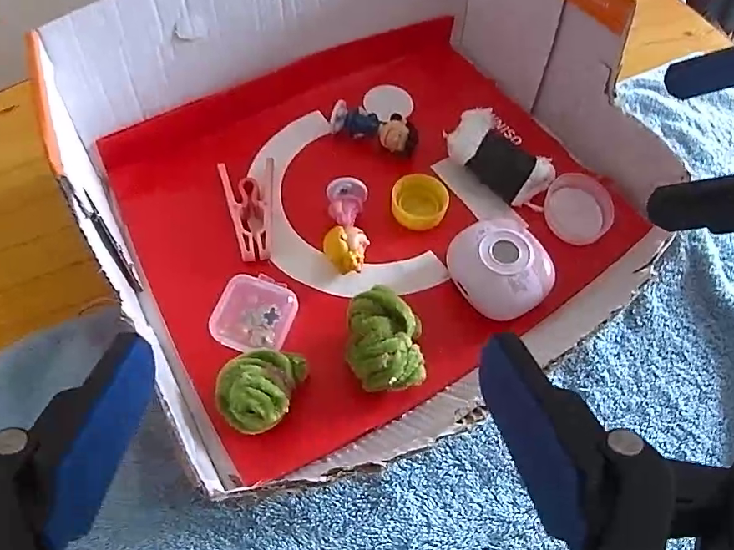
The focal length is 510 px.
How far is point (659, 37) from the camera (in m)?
0.402
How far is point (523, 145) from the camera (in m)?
0.297
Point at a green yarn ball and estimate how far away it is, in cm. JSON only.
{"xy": [387, 360], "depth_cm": 18.8}
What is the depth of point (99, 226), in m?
0.183
